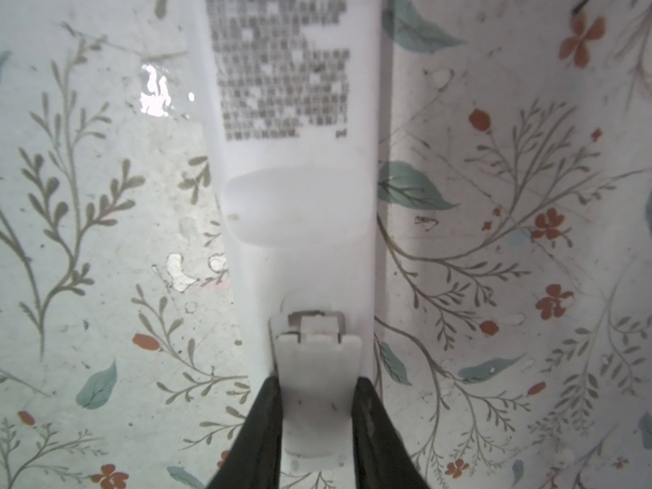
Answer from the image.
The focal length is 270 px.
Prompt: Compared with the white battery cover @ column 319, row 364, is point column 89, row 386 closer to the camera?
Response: No.

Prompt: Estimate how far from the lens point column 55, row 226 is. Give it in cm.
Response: 9.2cm.

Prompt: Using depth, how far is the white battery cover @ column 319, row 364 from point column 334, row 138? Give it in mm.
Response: 62mm.

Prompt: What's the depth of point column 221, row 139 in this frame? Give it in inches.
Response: 2.8in.

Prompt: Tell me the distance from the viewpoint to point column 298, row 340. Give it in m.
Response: 0.083m.

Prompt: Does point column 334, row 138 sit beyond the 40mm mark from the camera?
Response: Yes.

